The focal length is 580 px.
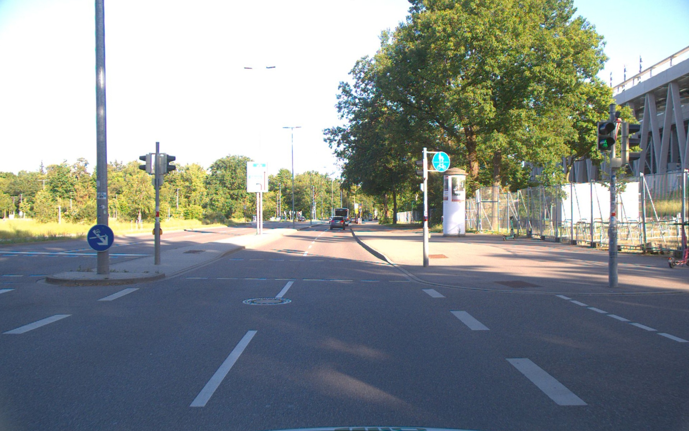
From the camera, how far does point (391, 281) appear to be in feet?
45.6

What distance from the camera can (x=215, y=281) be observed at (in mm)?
13220

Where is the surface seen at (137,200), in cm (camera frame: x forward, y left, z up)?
(6657, 2448, 121)

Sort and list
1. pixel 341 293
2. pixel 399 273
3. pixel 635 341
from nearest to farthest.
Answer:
1. pixel 635 341
2. pixel 341 293
3. pixel 399 273

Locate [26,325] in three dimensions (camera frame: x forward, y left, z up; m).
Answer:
(8.09, 4.52, -1.51)

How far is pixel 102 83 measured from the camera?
13169 millimetres

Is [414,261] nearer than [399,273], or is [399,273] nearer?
[399,273]

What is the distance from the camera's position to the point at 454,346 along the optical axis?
6697 mm

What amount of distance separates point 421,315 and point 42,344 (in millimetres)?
5122

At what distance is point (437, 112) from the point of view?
165 ft

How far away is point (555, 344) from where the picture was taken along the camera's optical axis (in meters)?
6.74

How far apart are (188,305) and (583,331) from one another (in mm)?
6240

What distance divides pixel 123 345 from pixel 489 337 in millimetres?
4442

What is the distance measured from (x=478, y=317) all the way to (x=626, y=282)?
17.3 feet

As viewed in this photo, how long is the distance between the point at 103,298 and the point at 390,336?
6.03 meters

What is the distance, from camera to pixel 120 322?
8259 millimetres

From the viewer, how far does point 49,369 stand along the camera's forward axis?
5771 millimetres

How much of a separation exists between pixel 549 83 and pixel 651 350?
3815 centimetres

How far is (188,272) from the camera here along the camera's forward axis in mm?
15687

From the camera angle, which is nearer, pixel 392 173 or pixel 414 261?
pixel 414 261

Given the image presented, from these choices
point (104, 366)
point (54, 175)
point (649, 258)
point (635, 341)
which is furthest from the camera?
point (54, 175)

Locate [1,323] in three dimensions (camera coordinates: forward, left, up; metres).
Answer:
(8.21, 4.94, -1.50)

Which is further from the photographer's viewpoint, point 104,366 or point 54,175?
point 54,175
